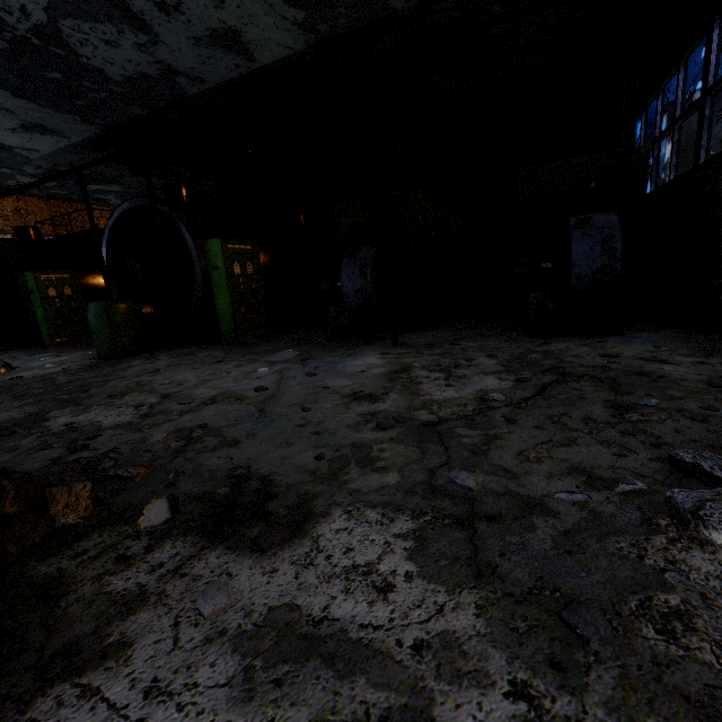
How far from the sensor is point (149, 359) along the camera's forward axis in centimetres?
776

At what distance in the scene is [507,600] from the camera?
140 centimetres

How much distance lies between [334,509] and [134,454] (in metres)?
2.03

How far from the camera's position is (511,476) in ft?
7.28

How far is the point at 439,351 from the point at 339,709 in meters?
5.08

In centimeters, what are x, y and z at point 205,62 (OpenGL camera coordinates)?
(-391, 752, -910)

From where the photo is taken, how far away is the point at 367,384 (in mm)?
4434

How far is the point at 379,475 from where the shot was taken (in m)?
2.37

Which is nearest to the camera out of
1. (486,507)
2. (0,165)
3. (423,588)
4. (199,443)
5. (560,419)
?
(423,588)

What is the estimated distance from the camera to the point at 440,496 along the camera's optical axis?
209 cm

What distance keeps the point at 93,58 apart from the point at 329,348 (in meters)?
9.10

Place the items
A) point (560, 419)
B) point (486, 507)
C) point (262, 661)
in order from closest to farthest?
point (262, 661) < point (486, 507) < point (560, 419)

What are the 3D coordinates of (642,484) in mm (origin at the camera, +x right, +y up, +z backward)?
(1565, -687, -2008)

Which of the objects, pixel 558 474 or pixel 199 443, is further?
pixel 199 443

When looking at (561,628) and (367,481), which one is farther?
(367,481)

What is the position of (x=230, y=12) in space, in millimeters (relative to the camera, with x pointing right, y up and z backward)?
(-2727, 7283, -7555)

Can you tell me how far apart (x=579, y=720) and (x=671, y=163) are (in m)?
10.5

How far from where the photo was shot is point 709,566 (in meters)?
1.47

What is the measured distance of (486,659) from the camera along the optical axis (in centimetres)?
120

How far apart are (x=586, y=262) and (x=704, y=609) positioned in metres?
5.34

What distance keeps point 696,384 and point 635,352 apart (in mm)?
1366

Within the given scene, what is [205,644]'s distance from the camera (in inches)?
52.9
